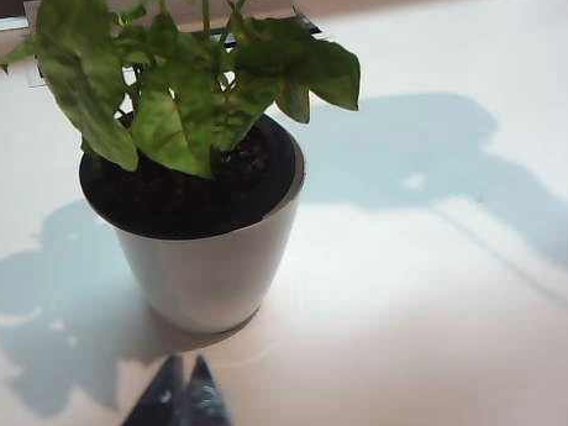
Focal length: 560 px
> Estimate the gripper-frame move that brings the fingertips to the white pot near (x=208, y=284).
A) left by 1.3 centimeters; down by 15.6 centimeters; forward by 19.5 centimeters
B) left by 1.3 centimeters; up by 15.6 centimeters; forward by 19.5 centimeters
A) left by 1.3 centimeters; down by 15.6 centimeters; forward by 19.5 centimeters
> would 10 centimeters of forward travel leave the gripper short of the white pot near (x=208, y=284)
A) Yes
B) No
A) Yes
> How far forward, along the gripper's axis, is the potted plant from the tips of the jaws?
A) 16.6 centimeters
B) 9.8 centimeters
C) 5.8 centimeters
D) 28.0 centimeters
A) 16.6 centimeters
